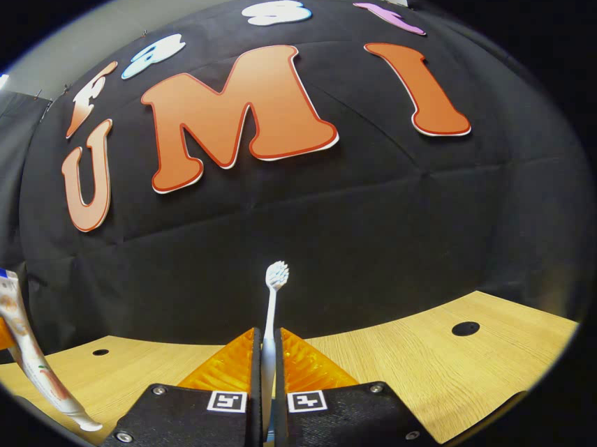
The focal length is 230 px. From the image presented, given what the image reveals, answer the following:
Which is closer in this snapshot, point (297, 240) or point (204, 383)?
point (204, 383)

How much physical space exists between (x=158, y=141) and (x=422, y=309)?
0.655 meters

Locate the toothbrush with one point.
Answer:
[273, 293]

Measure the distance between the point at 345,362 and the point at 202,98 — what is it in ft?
1.900

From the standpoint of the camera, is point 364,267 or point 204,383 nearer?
point 204,383

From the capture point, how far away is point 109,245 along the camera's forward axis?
38.7cm

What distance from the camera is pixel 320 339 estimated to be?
375mm

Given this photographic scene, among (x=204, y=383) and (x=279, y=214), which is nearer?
(x=204, y=383)

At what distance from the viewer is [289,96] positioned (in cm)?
33.8

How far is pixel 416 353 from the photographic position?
0.810ft

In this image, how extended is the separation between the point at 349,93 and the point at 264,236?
339mm

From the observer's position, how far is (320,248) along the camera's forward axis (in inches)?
14.58

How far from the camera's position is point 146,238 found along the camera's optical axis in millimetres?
379

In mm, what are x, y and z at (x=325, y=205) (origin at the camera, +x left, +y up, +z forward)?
(-45, 34, 363)

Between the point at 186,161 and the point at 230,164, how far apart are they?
0.088 m

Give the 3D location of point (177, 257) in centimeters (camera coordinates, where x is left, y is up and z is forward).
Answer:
(23.3, -7.4, 38.1)

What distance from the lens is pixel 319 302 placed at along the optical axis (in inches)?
14.96

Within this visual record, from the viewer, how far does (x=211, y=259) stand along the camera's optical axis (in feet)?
1.241
